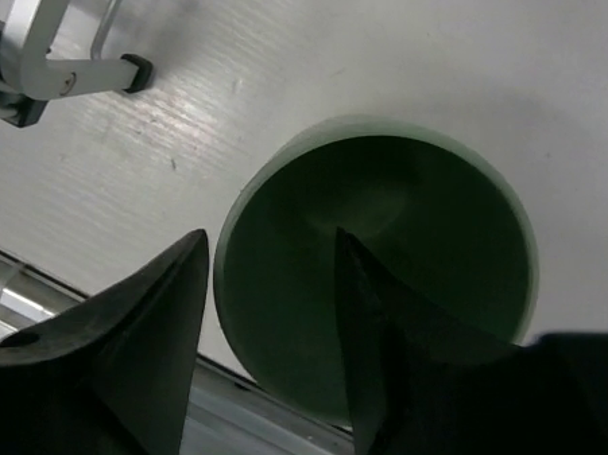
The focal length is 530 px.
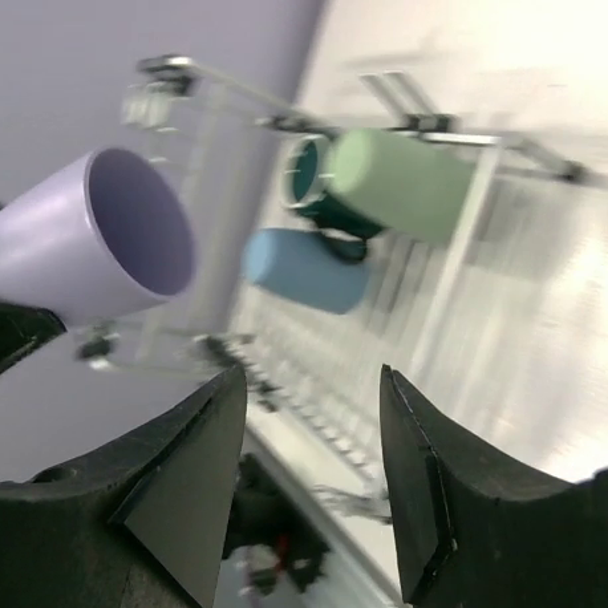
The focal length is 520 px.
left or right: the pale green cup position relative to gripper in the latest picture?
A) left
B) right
B) right
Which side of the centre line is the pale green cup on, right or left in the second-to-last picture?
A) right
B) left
A) right
